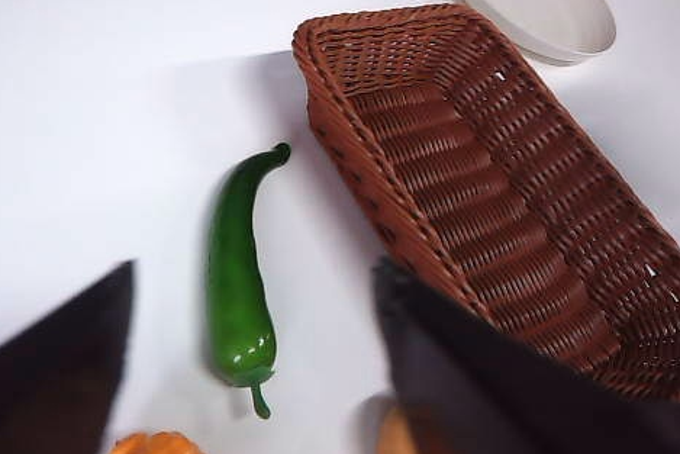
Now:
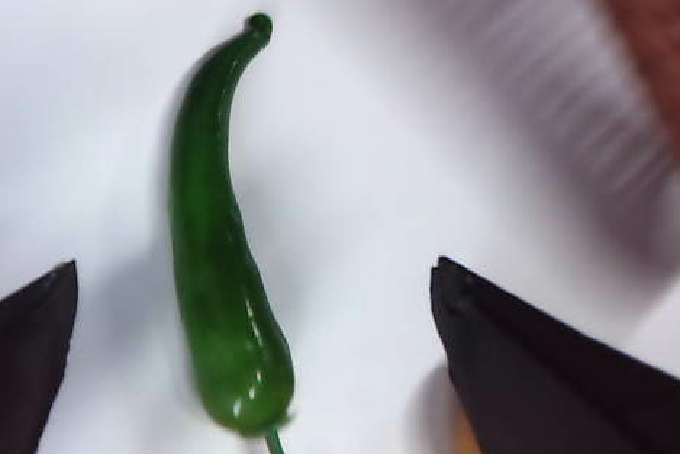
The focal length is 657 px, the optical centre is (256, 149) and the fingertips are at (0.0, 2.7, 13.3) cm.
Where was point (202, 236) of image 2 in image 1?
[233, 247]
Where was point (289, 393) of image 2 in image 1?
[273, 356]
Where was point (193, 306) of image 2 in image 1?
[219, 289]
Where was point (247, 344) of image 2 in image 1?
[254, 311]
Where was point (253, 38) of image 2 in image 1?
[278, 154]
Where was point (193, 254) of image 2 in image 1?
[224, 258]
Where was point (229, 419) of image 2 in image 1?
[229, 367]
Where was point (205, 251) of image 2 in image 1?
[233, 256]
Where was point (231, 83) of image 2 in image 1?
[261, 175]
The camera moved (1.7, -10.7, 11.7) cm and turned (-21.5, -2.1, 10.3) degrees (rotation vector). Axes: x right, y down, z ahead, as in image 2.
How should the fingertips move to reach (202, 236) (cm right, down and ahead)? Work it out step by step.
Match in image 1: (233, 247)
Lens distortion: small
Corrected for the turn = (233, 247) rotated by (21.5, 2.1, -10.3) degrees = (253, -1)
Shift in y = -1 - 236 = -237 px
Pixels from centre = -1 - 149 = -150 px
Depth = (focal length * move down - pixels from centre * move ahead) / shift = (657 * (-10.7) - (-150) * 11.7) / (-237) = (-7029.9 - (-1755)) / (-237) = -5274.9 / (-237) = 22.3 cm
Right of the camera = (x - centre x) * depth / focal length = (202 - 256) * 22.3 / 657 = -1.8 cm
Down from the camera = (y - centre y) * depth / focal length = (236 - 149) * 22.3 / 657 = 3.0 cm
From the fingertips = (right, down, depth) - fingertips = (-1.8, 3.0, 22.3) - (0.0, 2.7, 13.3) = (-1.8, 0.3, 9.0) cm
Between the fingers? no
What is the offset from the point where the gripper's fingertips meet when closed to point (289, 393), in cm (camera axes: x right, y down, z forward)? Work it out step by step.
Match in image 1: (273, 356)
Lens distortion: small
Corrected for the turn = (273, 356) rotated by (21.5, 2.1, -10.3) degrees = (310, 96)
Shift in y = 96 - 393 = -297 px
Pixels from centre = 96 - 149 = -53 px
Depth = (focal length * move down - pixels from centre * move ahead) / shift = (657 * (-10.7) - (-53) * 11.7) / (-297) = (-7029.9 - (-620.1)) / (-297) = -6409.8 / (-297) = 21.6 cm
Right of the camera = (x - centre x) * depth / focal length = (289 - 256) * 21.6 / 657 = 1.1 cm
Down from the camera = (y - centre y) * depth / focal length = (393 - 149) * 21.6 / 657 = 8.0 cm
From the fingertips = (right, down, depth) - fingertips = (1.1, 8.0, 21.6) - (0.0, 2.7, 13.3) = (1.1, 5.3, 8.3) cm
Between the fingers? no
